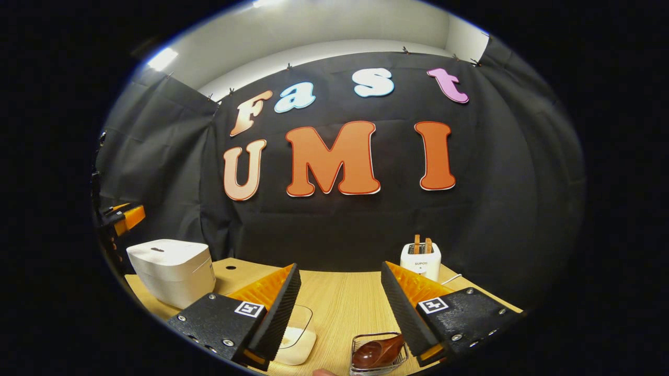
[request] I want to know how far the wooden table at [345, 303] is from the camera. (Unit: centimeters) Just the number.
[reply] 38.8
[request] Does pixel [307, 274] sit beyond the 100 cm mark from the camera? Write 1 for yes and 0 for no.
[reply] 0
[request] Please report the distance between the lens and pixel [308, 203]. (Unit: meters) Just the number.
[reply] 0.632
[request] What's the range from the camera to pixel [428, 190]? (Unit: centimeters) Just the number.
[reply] 54.7
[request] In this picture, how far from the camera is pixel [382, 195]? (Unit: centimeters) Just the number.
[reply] 58.0
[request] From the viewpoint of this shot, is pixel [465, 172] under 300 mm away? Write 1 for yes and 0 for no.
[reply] 0
